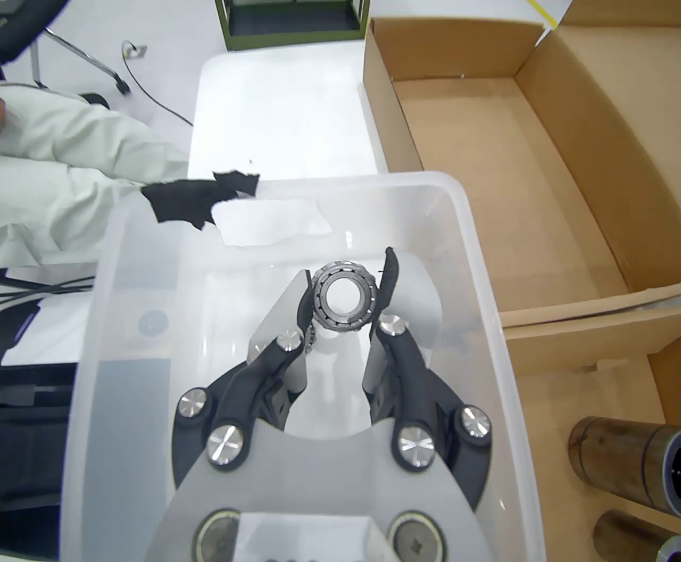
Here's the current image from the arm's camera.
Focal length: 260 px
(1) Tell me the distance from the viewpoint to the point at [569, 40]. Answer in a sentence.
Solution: The point at [569, 40] sits about 0.237 m away.
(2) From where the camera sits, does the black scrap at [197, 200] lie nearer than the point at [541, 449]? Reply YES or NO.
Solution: YES.
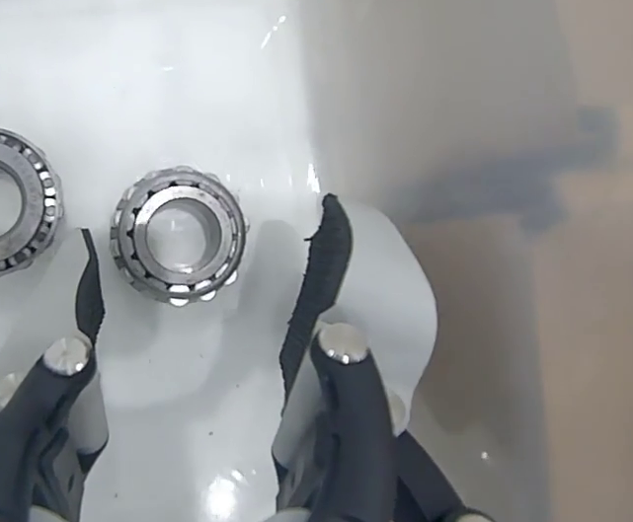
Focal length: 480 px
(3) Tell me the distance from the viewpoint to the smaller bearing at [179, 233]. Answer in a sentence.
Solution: The smaller bearing at [179, 233] sits about 0.127 m away.
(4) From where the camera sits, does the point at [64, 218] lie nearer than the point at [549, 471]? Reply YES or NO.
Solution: NO.
